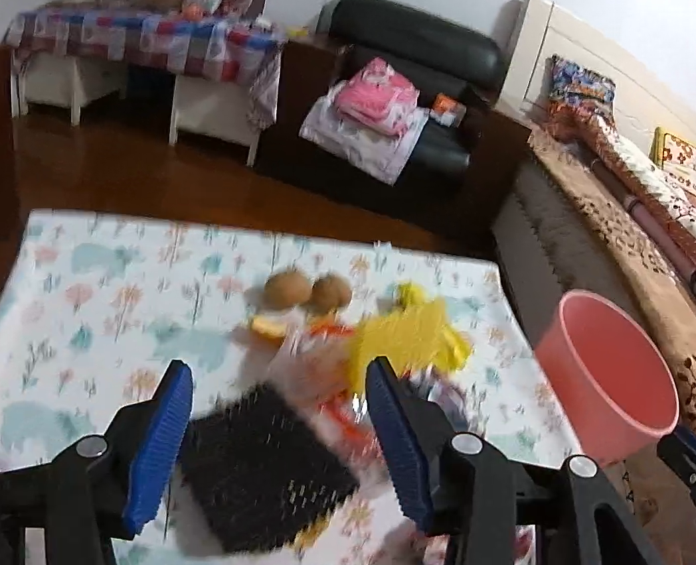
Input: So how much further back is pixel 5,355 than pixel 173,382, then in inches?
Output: Depth difference is 4.5 inches.
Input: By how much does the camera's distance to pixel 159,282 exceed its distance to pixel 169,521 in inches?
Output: Approximately 5.1 inches.
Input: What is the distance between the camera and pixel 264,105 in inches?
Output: Pixel 264,105 sits about 51.7 inches away.
